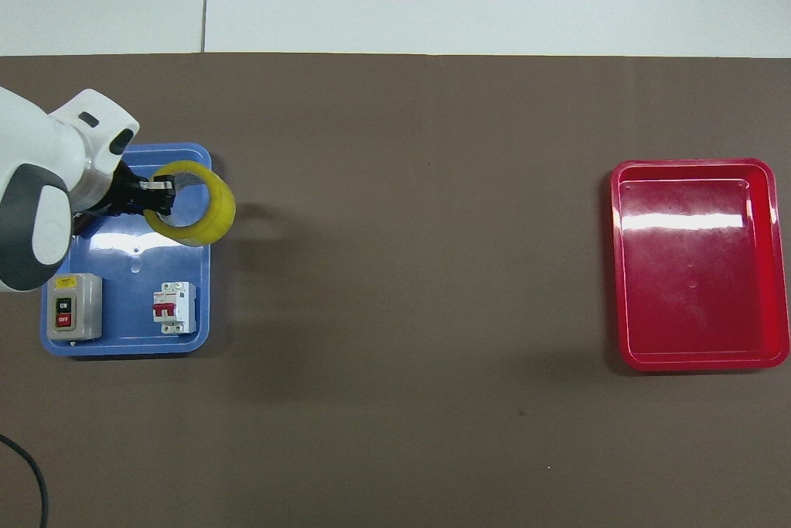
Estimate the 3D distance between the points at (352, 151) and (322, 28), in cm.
22.8
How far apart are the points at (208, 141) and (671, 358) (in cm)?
82.4
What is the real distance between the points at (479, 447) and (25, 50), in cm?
102.0
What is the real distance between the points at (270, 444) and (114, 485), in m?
0.242
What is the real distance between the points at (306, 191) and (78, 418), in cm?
50.4
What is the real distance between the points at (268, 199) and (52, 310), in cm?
36.1
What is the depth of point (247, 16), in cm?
91.1
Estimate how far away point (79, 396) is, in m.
0.836
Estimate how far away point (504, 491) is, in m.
0.818
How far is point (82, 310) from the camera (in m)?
0.800
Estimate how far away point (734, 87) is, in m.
0.889
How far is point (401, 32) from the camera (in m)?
0.911
